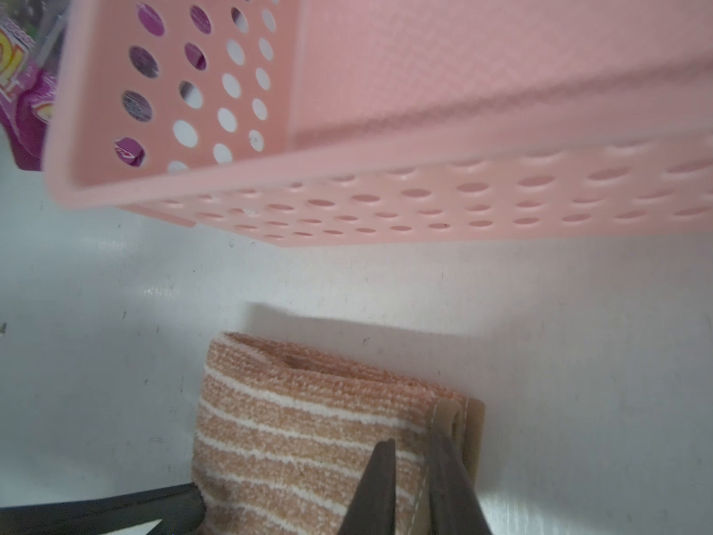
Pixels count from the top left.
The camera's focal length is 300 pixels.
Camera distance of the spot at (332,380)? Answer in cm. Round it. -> 12 centimetres.
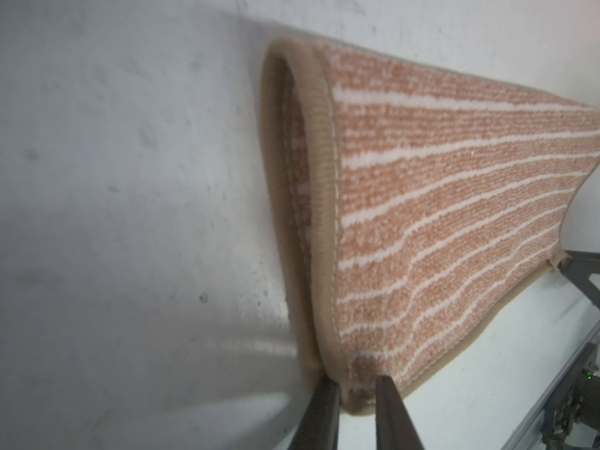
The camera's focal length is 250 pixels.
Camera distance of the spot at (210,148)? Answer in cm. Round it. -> 7 centimetres.
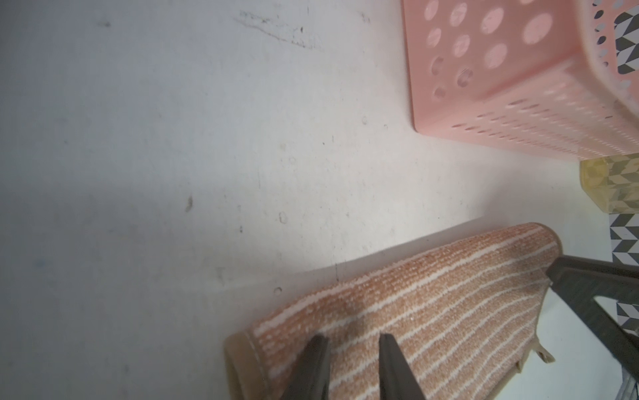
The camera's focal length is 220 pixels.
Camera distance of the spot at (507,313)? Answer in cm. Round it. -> 18 centimetres.
